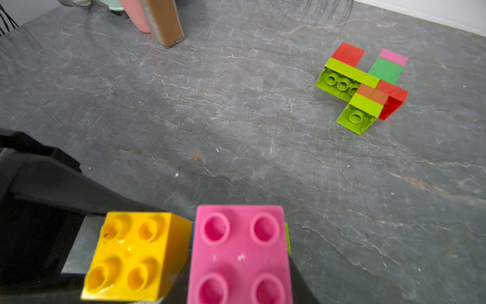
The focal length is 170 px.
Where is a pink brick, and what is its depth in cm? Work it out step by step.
Pixel: (240, 271)
Endpoints: (192, 254), (287, 254)
Size in pixels = 287 − 192 = 95 px
Physical size ≈ 3.1 cm
Depth = focal length × physical size ÷ size in pixels = 170 × 3.1 ÷ 95 = 5.5 cm
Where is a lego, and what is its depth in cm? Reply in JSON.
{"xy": [397, 94], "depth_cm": 19.3}
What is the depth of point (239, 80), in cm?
25.5
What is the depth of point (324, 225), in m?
0.165
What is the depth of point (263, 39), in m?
0.298
